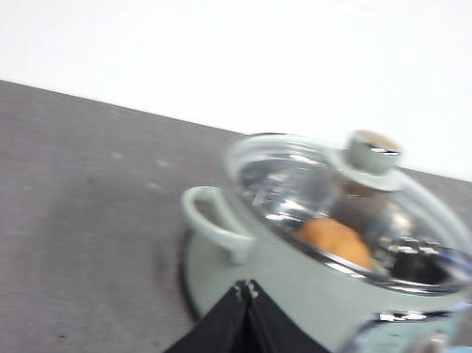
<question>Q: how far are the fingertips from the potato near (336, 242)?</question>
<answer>0.248 metres.</answer>
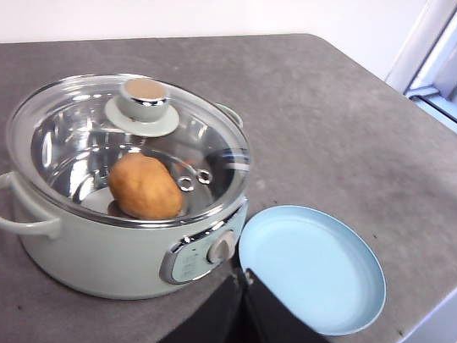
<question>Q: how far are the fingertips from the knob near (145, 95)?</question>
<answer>0.270 metres.</answer>
